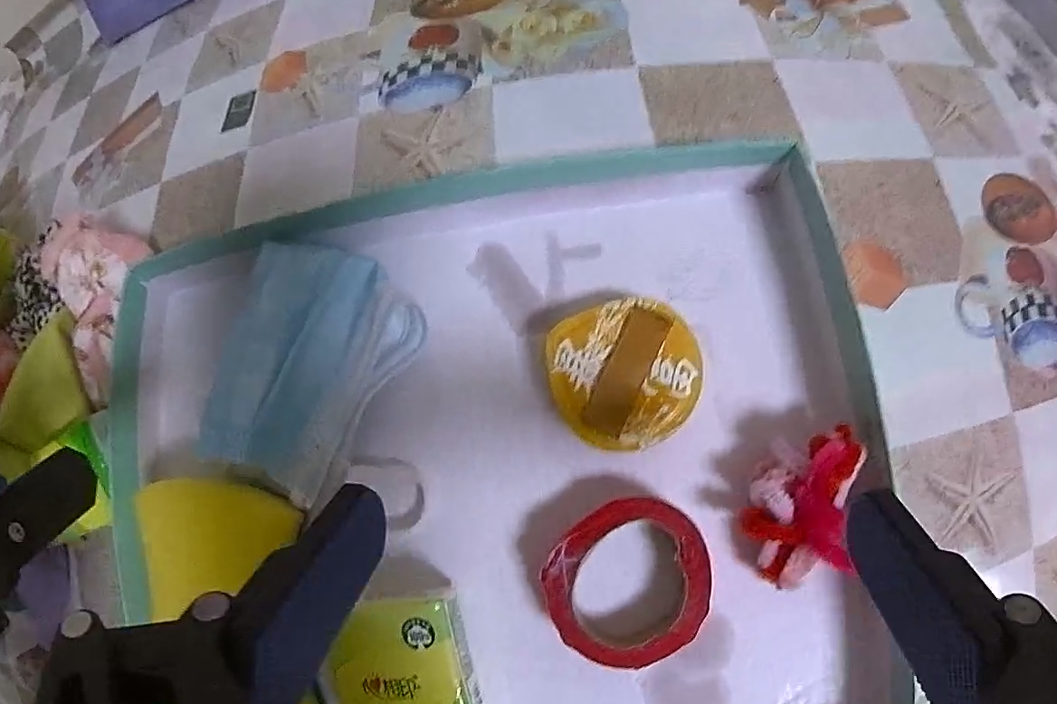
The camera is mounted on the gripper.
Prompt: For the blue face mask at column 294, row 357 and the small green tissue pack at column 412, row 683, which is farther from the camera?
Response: the blue face mask

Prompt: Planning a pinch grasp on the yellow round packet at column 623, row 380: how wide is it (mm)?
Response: 51 mm

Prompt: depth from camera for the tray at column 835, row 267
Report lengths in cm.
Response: 17.7 cm

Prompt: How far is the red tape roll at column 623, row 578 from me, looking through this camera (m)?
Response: 0.173 m

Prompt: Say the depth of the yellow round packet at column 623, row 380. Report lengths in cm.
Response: 17.4 cm

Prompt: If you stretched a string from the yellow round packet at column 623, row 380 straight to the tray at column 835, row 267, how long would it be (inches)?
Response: 3.2 in

